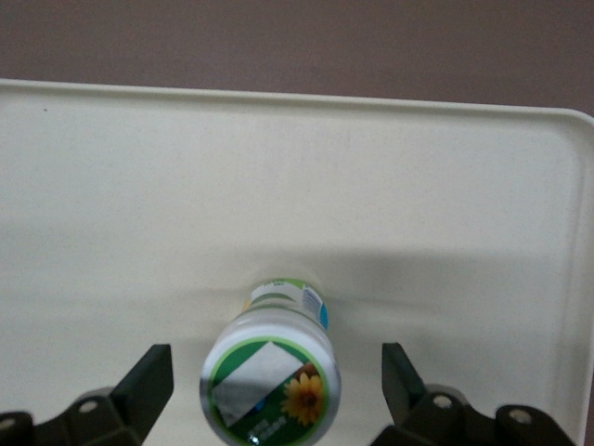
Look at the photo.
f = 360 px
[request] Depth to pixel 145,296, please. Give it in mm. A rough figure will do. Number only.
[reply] 220
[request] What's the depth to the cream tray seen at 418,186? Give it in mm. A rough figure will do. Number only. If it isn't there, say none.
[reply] 210
